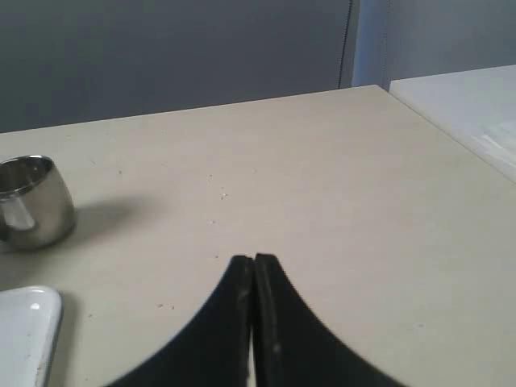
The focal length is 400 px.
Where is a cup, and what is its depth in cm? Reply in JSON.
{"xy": [31, 201], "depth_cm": 36.7}
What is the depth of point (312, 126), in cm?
56.7
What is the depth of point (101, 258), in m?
0.371
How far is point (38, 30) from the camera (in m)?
0.735
